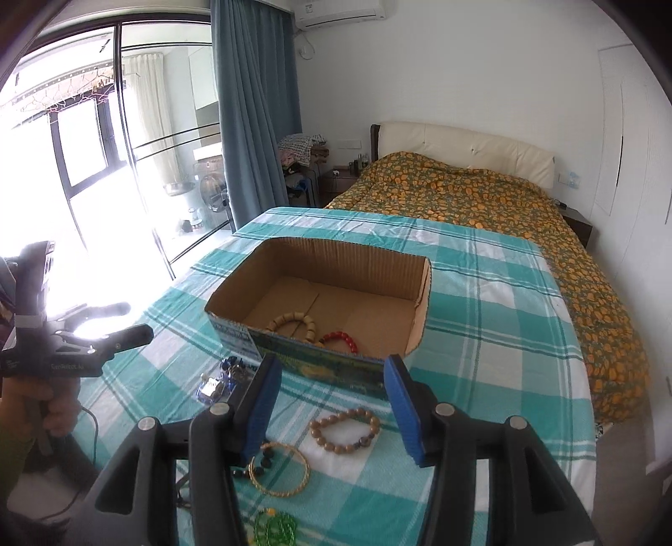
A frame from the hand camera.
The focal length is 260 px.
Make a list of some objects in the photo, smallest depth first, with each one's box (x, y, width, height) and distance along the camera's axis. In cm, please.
- black bead bracelet: [231, 439, 44, 40], 24.6 cm
- brown wooden bead bracelet: [309, 407, 71, 47], 27.4 cm
- bed: [79, 207, 517, 339], 34.1 cm
- brown wooden bead bracelet: [267, 312, 49, 31], 40.3 cm
- cardboard box: [205, 237, 226, 160], 44.6 cm

